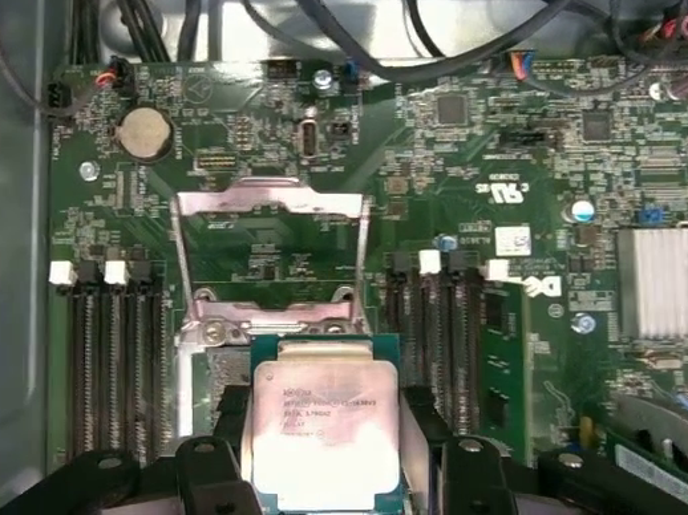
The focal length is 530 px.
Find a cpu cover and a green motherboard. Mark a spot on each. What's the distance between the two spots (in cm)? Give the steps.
Cpu cover: pixel (274, 198), depth ≈ 20.7 cm
Green motherboard: pixel (472, 171), depth ≈ 21.0 cm
Offset in the image plane ≈ 7.9 cm
Depth offset = 21.0 − 20.7 = 0.3 cm
Total distance = √(offset in the image plane² + depth offset²) = √(7.9² + 0.3²) = 7.9 cm
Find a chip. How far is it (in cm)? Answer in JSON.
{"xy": [319, 422], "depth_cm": 15.4}
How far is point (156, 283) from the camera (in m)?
0.205
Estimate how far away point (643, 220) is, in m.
0.204
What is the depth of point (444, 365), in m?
0.201
